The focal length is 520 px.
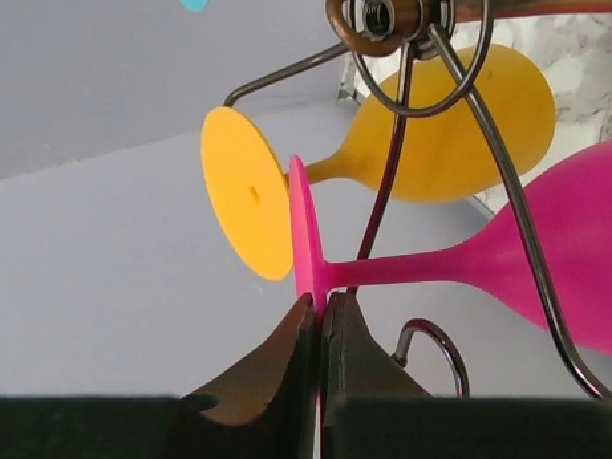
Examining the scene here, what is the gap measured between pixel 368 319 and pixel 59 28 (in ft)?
1.280

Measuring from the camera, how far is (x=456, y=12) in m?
0.136

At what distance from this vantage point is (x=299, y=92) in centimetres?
70.8

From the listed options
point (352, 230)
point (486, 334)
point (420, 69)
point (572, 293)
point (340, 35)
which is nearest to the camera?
point (340, 35)

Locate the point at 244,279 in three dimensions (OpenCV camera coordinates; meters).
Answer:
(-0.057, 0.047, 0.501)

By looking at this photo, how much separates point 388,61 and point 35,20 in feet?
1.192

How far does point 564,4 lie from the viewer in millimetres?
153

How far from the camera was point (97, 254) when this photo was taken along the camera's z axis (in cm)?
49.9

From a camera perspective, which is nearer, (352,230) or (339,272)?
(339,272)

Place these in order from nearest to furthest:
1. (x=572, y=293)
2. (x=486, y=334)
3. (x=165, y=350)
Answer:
(x=572, y=293) < (x=165, y=350) < (x=486, y=334)

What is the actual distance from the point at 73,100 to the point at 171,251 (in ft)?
0.616

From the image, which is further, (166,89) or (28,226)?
(166,89)

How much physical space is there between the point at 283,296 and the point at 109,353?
154 millimetres

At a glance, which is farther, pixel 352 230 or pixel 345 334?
pixel 352 230

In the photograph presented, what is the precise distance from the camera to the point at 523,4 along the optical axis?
0.496 ft

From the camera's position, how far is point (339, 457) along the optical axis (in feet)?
0.101

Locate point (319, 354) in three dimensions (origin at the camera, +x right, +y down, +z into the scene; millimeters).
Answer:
(3, 25, 105)

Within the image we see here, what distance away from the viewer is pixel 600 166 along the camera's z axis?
15.5cm

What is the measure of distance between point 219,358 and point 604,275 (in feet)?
1.132

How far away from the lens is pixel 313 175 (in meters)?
0.233

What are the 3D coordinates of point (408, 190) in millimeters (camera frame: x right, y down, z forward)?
(51, -19, 257)

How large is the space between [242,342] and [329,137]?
0.332 m

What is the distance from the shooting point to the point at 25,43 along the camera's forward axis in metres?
0.490
